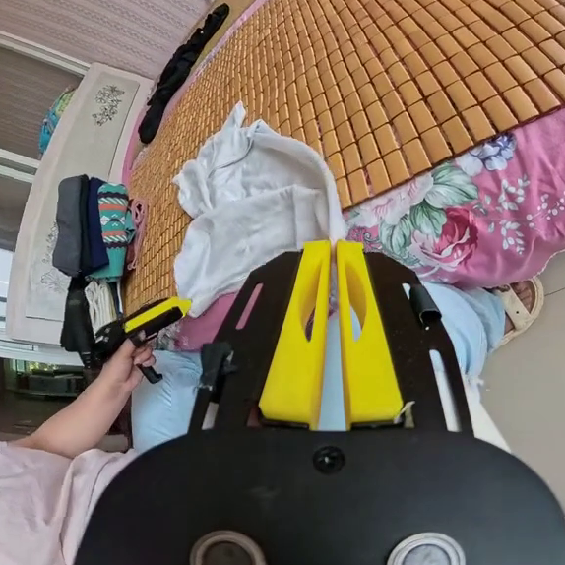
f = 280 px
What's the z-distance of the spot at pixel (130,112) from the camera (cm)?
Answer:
Roughly 145.2 cm
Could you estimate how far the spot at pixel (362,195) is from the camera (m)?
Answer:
Roughly 0.268 m
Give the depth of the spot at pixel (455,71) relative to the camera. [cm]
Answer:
Roughly 18.9 cm
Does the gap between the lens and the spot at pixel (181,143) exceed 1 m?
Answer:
No
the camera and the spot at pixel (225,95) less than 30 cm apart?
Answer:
No
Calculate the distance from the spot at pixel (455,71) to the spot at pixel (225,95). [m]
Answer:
Roughly 0.555 m
